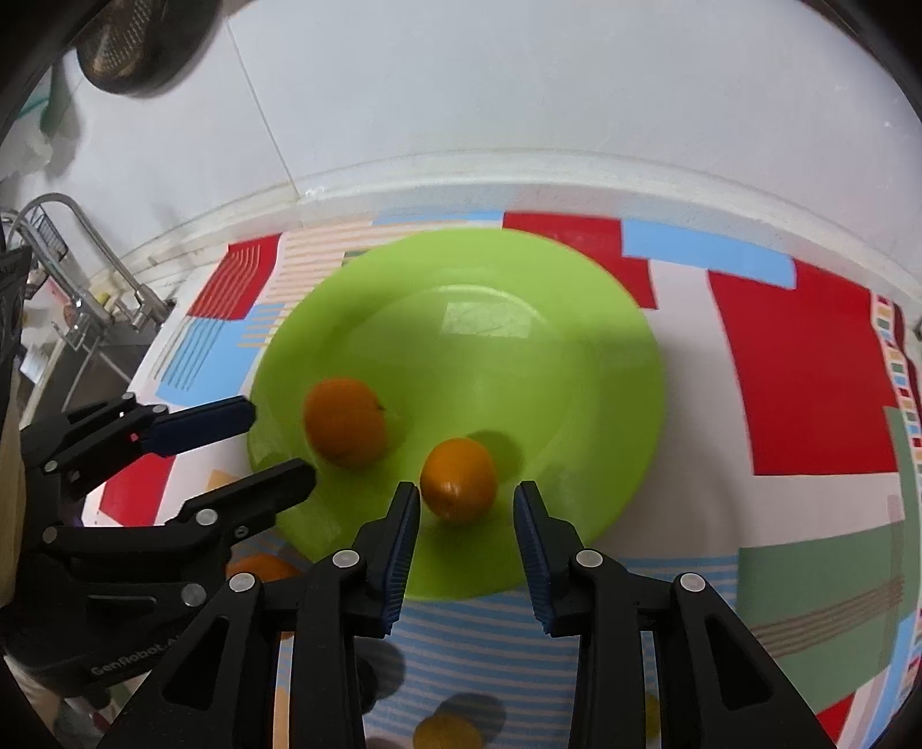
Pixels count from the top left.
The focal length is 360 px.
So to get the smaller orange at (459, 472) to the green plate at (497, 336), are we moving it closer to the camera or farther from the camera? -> Farther
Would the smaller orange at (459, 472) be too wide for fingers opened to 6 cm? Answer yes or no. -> No
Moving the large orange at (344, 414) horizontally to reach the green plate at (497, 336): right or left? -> Right
